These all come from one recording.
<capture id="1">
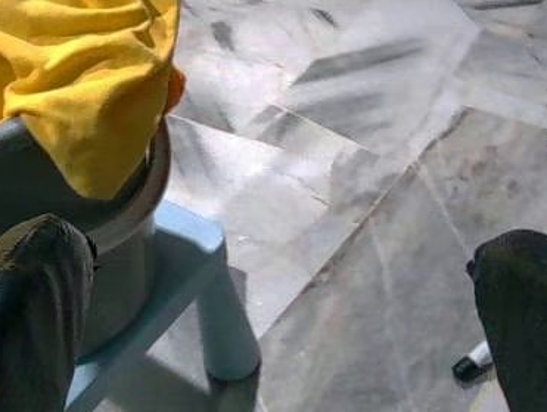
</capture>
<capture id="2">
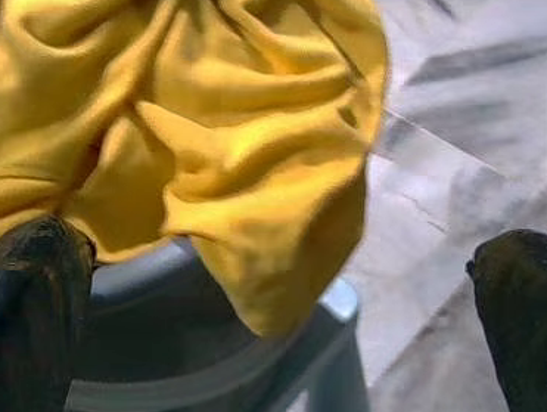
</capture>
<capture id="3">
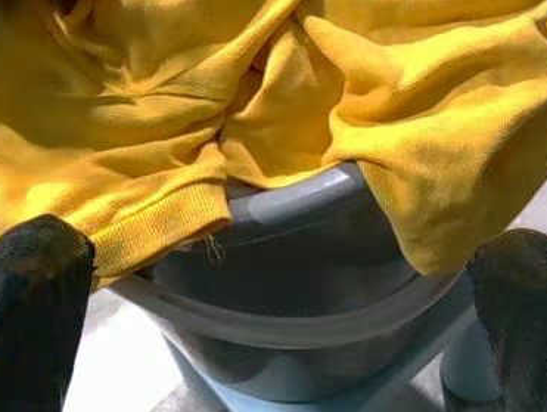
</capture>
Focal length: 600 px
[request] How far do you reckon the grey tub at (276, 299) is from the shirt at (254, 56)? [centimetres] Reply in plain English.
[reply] Between the grey tub at (276, 299) and the shirt at (254, 56), the distance is 10.3 centimetres.
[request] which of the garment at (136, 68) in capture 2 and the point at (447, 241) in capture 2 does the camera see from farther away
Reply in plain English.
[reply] Of the garment at (136, 68) in capture 2 and the point at (447, 241) in capture 2, the one sitting further away is the point at (447, 241) in capture 2.
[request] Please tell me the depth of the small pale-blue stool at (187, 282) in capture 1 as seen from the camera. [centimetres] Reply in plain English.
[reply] The camera sees the small pale-blue stool at (187, 282) in capture 1 at a depth of 65.2 centimetres.
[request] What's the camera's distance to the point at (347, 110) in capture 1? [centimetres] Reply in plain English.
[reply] The distance from the camera to the point at (347, 110) in capture 1 is 130.0 centimetres.
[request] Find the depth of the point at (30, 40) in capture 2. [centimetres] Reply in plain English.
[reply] The point at (30, 40) in capture 2 appears at a camera distance of 24.8 centimetres.
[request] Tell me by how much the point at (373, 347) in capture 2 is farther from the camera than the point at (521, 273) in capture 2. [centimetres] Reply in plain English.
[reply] The camera's distance to the point at (373, 347) in capture 2 is greater than its distance to the point at (521, 273) in capture 2 by 77.5 centimetres.
